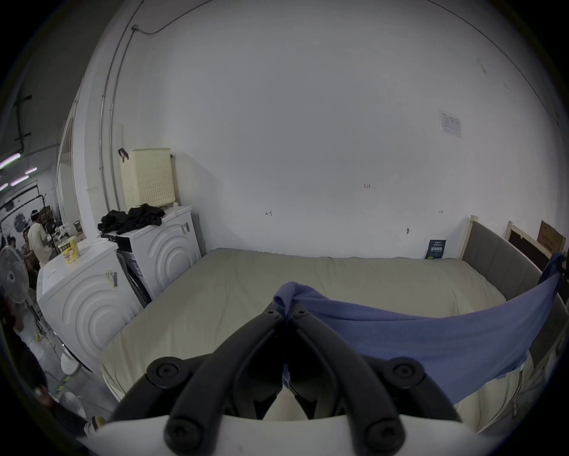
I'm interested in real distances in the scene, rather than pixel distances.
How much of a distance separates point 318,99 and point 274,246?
1.053 m

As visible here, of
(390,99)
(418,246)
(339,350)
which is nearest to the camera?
(339,350)

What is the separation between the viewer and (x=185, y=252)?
110.0cm

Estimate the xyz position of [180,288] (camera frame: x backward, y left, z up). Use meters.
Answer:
(-0.786, 0.577, -0.332)

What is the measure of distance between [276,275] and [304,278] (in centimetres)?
15.8

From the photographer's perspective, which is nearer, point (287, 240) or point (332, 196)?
point (332, 196)

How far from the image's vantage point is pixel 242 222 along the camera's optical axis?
4.063 feet

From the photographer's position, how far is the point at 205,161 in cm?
112.8

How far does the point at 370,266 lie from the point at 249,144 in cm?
110.8

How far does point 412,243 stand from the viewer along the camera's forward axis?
3.253ft

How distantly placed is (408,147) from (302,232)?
91.8cm

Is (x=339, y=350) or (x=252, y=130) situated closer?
(x=339, y=350)

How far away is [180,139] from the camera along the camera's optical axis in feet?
3.618

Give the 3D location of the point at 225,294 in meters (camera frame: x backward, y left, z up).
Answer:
(-0.768, 0.293, -0.329)

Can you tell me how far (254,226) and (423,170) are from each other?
1257mm

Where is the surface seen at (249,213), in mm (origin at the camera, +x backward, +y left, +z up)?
(-1198, 251, 112)

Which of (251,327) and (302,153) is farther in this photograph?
(302,153)

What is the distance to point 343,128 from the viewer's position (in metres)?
0.859

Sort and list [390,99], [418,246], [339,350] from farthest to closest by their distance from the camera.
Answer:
[418,246] > [390,99] > [339,350]

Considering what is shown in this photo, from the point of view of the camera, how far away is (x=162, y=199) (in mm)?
1073

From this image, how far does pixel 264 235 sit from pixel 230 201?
360 mm

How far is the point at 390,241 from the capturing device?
3.376ft

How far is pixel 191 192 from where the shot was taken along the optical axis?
1.254 m
